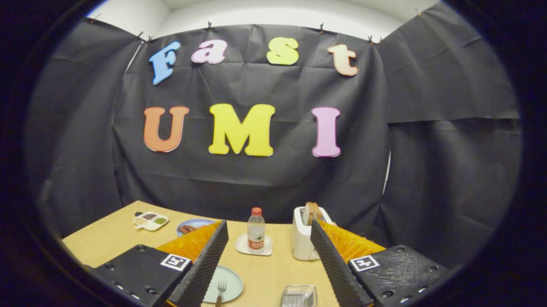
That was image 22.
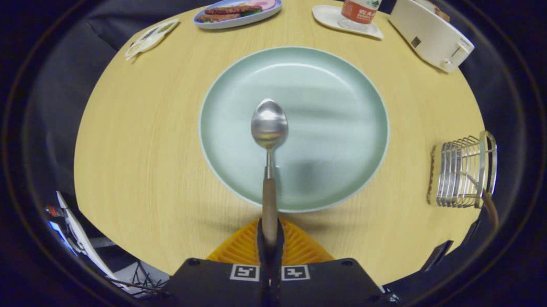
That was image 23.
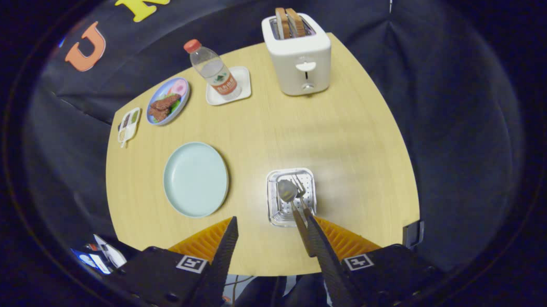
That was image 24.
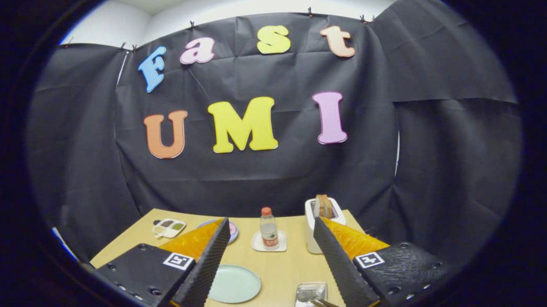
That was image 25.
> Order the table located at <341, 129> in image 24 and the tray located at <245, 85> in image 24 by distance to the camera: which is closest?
table
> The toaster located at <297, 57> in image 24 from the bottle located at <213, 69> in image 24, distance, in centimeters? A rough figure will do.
18
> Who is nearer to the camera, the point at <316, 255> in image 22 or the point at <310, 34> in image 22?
point at <316, 255> in image 22
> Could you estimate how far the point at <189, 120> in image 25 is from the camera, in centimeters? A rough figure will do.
84
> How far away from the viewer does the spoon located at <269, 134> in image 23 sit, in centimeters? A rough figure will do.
17
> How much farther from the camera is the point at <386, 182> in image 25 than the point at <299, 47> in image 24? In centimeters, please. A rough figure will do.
61
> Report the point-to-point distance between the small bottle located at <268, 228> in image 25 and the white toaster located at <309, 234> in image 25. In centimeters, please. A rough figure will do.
14
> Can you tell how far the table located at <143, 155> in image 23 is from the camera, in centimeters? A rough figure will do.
20
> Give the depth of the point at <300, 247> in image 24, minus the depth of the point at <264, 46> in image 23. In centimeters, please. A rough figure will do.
9
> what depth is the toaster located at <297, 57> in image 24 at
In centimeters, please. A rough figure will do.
25
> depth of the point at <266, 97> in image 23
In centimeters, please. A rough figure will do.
19
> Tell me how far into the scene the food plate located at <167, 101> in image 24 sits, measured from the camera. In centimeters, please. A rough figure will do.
46
